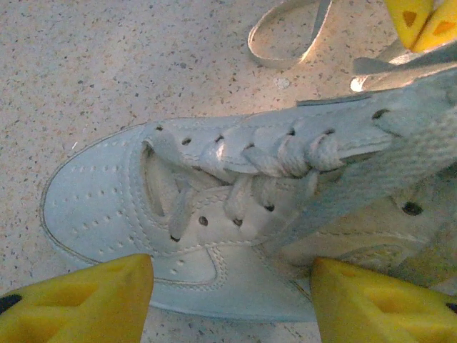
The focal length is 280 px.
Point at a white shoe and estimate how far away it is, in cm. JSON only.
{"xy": [198, 193], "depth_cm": 9.6}
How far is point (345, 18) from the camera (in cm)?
17.4
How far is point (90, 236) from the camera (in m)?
0.121
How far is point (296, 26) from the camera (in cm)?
18.1
